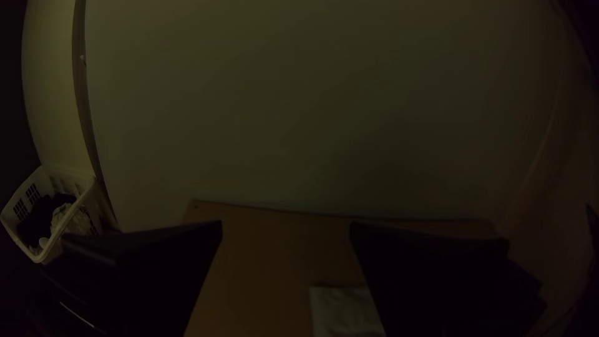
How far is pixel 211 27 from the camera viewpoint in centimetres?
34.5

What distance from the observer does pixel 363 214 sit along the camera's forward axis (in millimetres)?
617

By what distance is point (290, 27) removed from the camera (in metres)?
0.35

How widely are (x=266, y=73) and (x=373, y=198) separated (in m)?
0.44

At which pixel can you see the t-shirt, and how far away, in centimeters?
[344, 308], 35.5 centimeters

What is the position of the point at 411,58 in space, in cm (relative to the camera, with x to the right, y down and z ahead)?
(27.8, -24.9, 37.1)

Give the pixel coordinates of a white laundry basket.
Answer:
(44, 249)

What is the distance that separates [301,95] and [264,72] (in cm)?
9.1

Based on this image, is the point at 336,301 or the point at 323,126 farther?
the point at 323,126

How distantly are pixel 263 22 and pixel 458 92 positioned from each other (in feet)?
1.64

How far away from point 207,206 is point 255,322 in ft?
1.14

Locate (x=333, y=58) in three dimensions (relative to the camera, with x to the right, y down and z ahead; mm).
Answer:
(96, -227, 387)

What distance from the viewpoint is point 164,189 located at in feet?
1.85

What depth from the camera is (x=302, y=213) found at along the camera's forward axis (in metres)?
0.60

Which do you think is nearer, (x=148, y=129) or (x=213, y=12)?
(x=213, y=12)

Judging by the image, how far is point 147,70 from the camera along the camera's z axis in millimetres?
381

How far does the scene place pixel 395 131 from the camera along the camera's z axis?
0.47 metres

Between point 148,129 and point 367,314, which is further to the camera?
point 148,129

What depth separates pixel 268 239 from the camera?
505 millimetres
